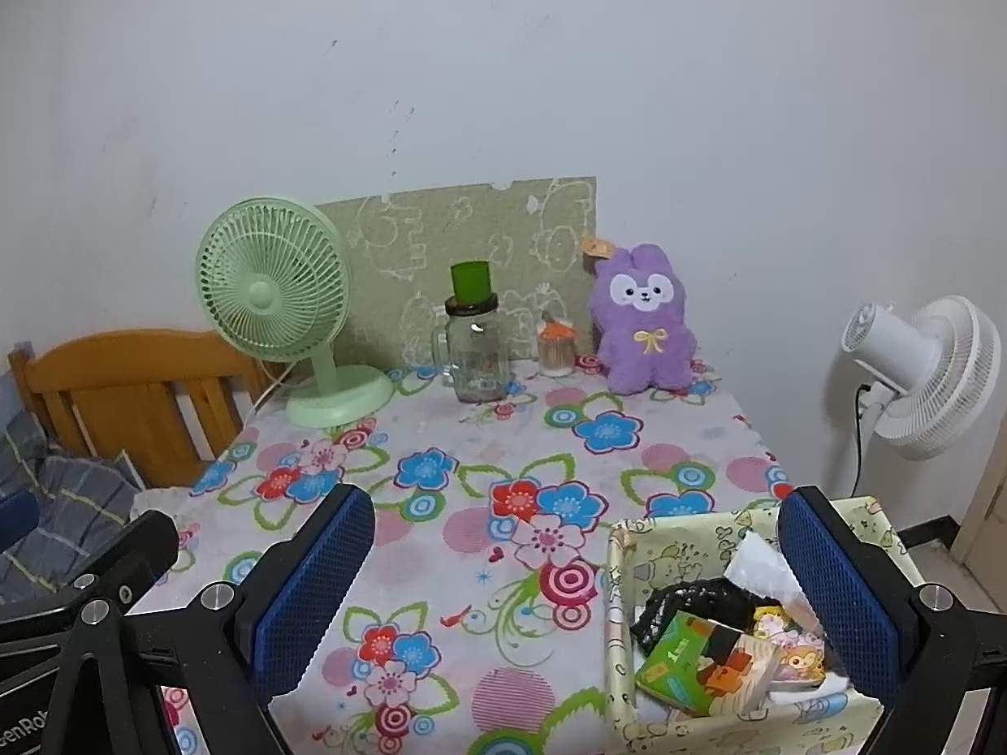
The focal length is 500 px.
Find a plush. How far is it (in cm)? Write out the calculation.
Location: (645, 321)
Opposite edges: (597, 329), (685, 313)
Span in the image = sqrt((685 - 597)^2 + (329 - 313)^2) = 89 px
True span ≈ 12.6 cm
Distance from the camera = focal length * true span / span in the image = 500 * 12.6 / 89 = 70.8 cm
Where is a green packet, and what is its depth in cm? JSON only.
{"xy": [702, 666], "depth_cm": 23.2}
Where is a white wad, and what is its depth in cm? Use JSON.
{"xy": [758, 564], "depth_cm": 28.1}
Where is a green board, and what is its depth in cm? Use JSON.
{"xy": [458, 248], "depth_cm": 73.7}
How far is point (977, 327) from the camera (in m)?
0.58
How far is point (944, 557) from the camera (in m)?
1.08
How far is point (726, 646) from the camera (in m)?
0.23
